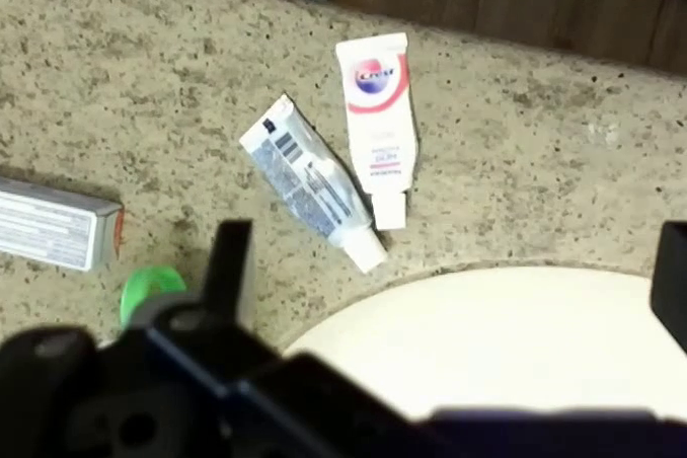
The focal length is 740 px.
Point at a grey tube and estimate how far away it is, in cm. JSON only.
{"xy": [309, 175], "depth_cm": 39.8}
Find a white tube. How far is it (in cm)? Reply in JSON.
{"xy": [379, 124], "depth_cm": 38.5}
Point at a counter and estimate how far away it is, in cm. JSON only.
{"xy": [143, 60], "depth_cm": 42.4}
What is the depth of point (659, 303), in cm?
15.8
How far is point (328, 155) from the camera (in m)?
0.398
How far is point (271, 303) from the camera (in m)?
0.414
